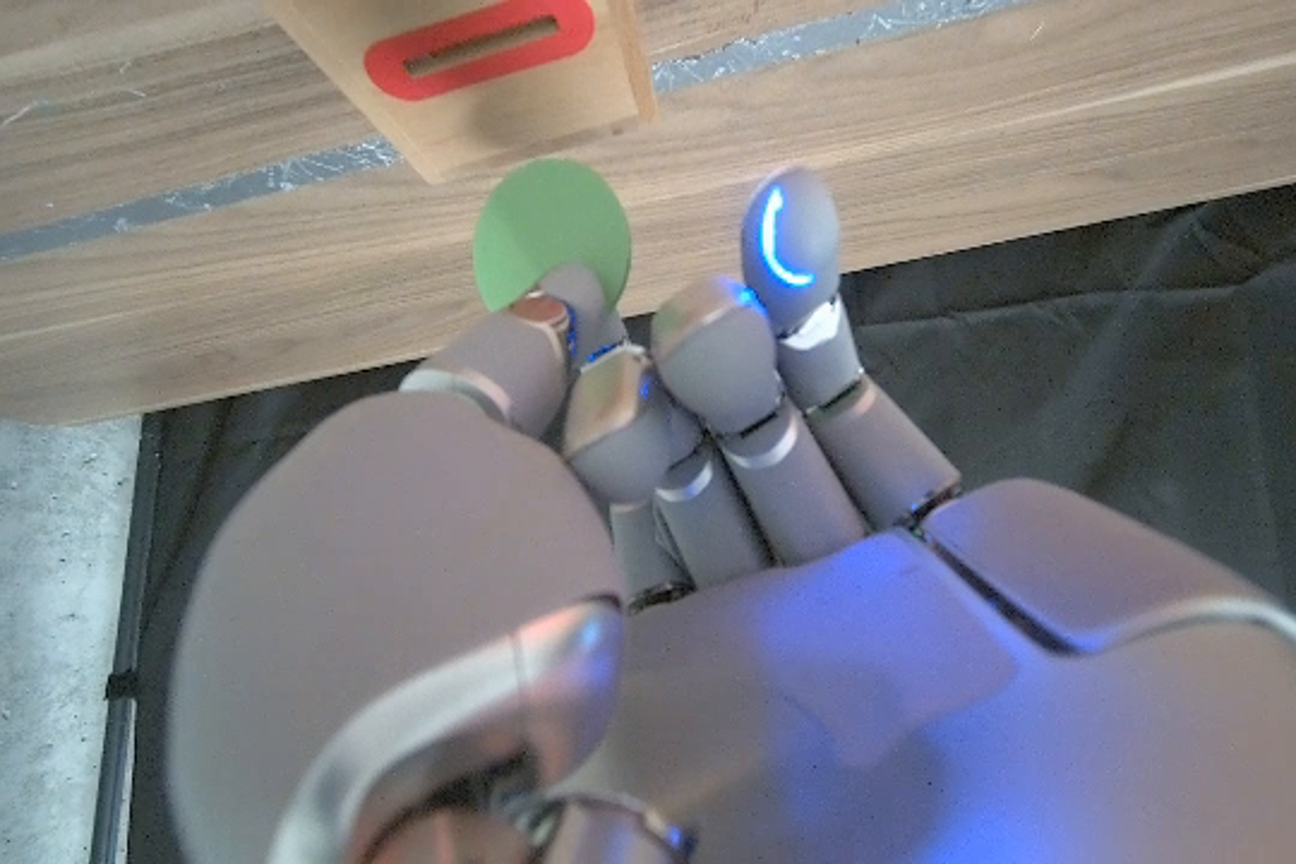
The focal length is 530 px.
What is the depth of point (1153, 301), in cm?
52.9
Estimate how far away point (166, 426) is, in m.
0.626
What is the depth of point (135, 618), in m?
0.608
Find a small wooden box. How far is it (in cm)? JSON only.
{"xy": [486, 80], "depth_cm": 16.0}
